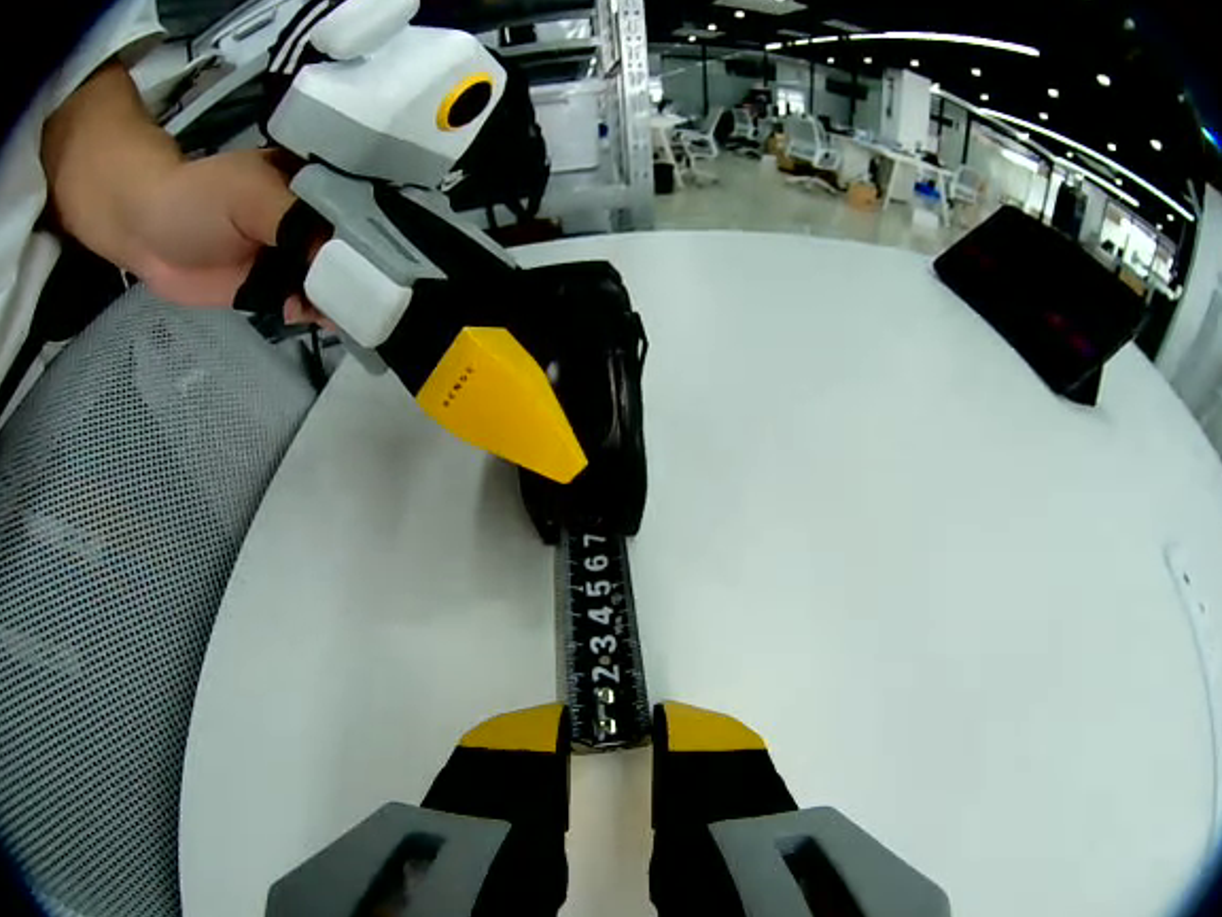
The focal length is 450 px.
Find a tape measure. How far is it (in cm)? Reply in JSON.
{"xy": [603, 693], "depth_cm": 11.2}
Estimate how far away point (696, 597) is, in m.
0.155
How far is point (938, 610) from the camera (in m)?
0.138
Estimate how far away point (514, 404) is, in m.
0.126
